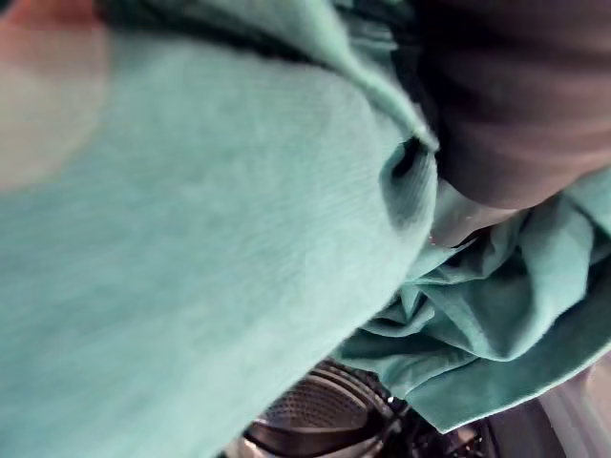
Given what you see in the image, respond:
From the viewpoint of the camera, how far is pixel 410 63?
6.2 cm

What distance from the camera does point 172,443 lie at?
47 millimetres

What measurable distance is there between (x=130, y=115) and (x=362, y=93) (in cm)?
3.7

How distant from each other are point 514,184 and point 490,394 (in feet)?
0.297

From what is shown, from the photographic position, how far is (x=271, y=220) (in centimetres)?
4.4

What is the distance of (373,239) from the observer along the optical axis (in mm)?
61

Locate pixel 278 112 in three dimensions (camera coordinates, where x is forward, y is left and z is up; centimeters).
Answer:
(4.3, 0.6, 1.8)

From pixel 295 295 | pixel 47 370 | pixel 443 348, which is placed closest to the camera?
pixel 47 370

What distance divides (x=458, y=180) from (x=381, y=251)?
0.031 m

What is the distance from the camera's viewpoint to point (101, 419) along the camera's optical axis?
0.106 ft

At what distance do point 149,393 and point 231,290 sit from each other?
0.62 inches

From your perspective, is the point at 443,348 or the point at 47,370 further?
the point at 443,348

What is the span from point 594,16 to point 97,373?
7.7 cm

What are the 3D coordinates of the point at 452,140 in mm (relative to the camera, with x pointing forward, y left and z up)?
(68, -32, 22)

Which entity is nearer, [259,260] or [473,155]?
[259,260]

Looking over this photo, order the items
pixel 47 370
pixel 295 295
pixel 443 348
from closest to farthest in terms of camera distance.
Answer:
pixel 47 370 → pixel 295 295 → pixel 443 348

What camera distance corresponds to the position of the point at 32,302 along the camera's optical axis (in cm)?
3.1

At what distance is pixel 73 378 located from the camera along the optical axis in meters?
0.031

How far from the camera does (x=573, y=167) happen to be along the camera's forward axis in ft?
0.208

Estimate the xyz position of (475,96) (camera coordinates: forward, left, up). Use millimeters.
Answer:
(57, -32, 27)

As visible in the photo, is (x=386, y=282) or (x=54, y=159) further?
(x=386, y=282)

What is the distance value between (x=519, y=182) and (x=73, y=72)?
0.083m

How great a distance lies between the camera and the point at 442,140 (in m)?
0.070
